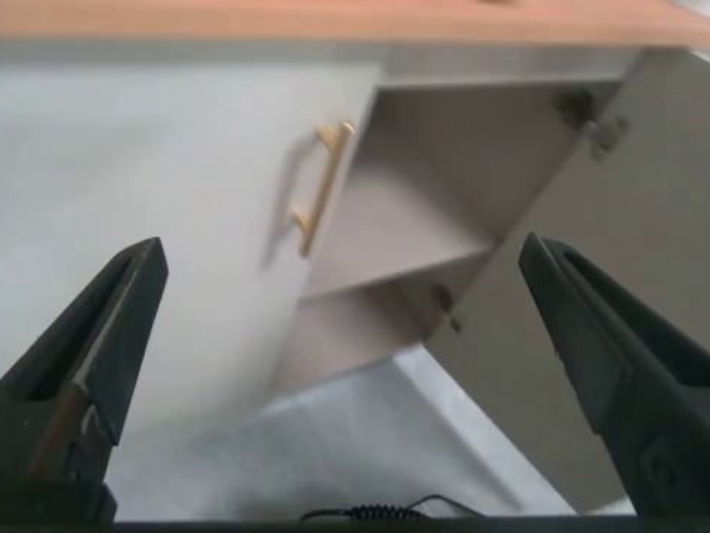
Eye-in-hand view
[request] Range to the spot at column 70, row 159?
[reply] 29.2 centimeters
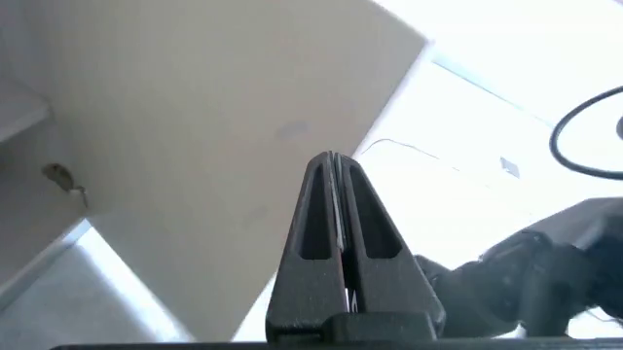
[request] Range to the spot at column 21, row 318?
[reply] 57.1 centimeters
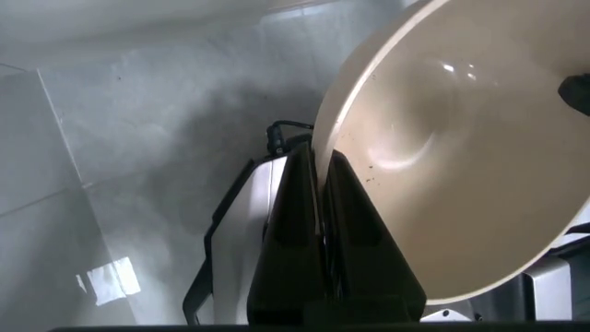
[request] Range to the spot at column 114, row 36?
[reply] 43.9 centimeters
